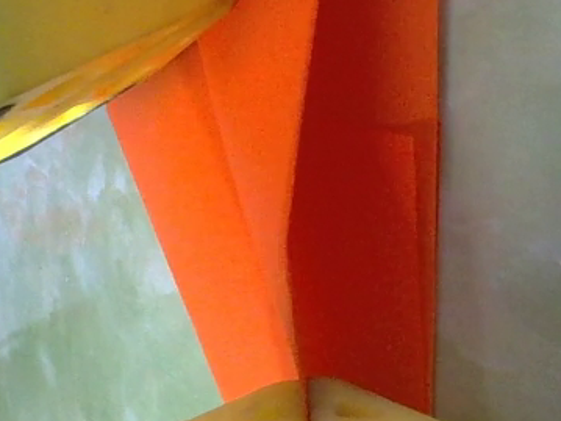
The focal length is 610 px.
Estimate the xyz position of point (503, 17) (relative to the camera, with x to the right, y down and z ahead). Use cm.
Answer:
(2.7, -2.3, 7.1)

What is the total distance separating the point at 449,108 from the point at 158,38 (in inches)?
1.60

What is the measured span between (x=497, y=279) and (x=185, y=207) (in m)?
0.07

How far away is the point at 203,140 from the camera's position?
0.12 meters

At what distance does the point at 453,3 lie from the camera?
0.08 m

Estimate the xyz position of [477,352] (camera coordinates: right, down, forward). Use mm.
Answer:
(26, 18, 80)

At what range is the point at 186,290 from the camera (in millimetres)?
131

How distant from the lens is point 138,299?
6.05 inches

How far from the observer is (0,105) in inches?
2.72

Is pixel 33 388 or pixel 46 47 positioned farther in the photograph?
pixel 33 388

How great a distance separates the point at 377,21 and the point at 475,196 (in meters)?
0.03

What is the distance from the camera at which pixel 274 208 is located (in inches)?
4.05

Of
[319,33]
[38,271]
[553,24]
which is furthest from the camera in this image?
[38,271]

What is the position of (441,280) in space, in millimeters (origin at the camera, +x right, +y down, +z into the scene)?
(22, 9, 83)

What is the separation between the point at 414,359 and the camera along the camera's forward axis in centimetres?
8.7

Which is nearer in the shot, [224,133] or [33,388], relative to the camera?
[224,133]

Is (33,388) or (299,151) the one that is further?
(33,388)

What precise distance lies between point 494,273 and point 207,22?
5.4cm

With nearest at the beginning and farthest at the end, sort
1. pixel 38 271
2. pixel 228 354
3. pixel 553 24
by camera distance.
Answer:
pixel 553 24
pixel 228 354
pixel 38 271

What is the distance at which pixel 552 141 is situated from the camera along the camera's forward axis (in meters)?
0.07

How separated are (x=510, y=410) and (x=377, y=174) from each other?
35 mm

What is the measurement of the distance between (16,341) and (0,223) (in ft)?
0.15

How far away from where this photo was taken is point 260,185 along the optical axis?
104 mm
